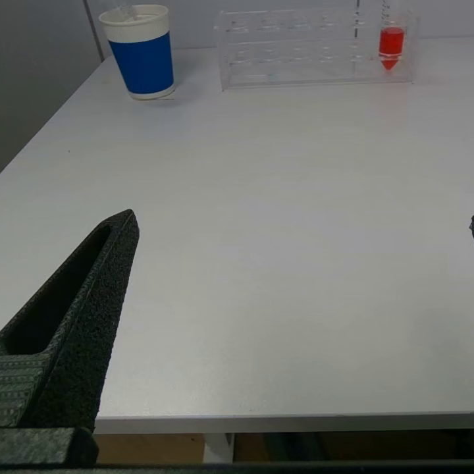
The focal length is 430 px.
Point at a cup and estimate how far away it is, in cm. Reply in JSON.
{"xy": [135, 24], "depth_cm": 46.5}
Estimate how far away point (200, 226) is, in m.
0.333
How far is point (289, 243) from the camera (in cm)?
31.3
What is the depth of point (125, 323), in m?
0.264
